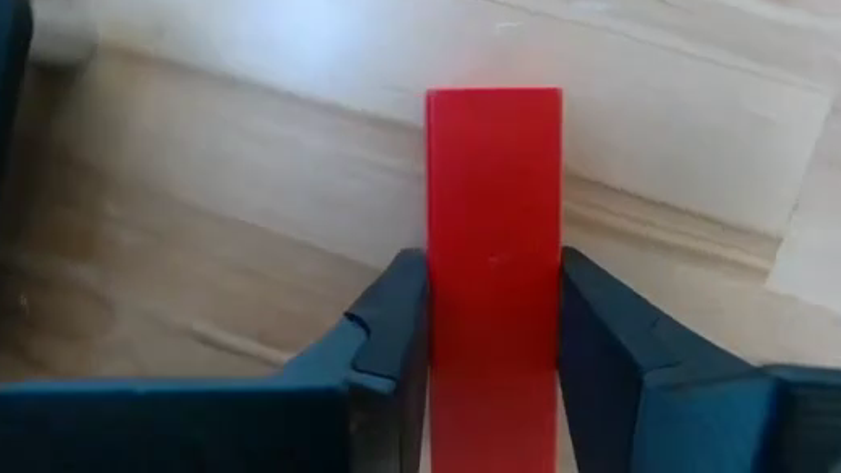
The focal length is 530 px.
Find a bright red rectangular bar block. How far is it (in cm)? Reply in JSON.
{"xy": [495, 127], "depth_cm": 8.8}
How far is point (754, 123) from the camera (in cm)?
10.4
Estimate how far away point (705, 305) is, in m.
0.11
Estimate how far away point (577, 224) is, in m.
0.11
